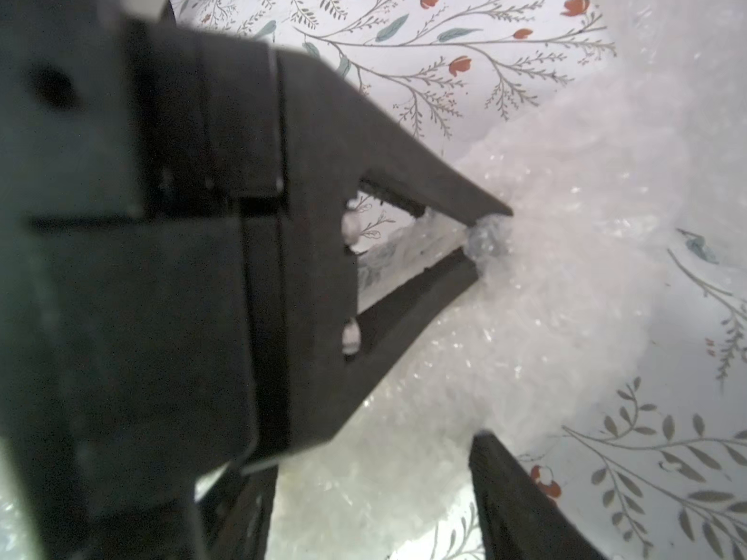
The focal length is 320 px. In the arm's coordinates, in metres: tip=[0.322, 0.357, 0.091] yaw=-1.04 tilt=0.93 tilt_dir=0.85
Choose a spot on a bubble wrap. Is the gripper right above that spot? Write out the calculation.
Bubble wrap: pixel (744, 43)
Going straight down, the gripper lands at: (431, 438)
Offset right in the image ≈ 0.130 m
Offset up in the image ≈ 0.120 m
Image right, in the arm's axes = (cos(yaw), sin(yaw)) = (cos(-1.04), sin(-1.04)) = (0.506, -0.862)
Image up, in the arm's axes = (-sin(yaw), cos(yaw)) = (0.862, 0.506)
Move = offset right × image right + offset up × image up = 0.130 × (0.506, -0.862) + 0.120 × (0.862, 0.506) = (0.169, -0.051) m
Target = tip + move = (0.322, 0.357) + (0.169, -0.051) = (0.491, 0.306) m
Distance to move = √(0.169² + (-0.051)²) = 0.177 m
Lined up (within 0.02 m)? 0.177 ≥ 0.02, so no
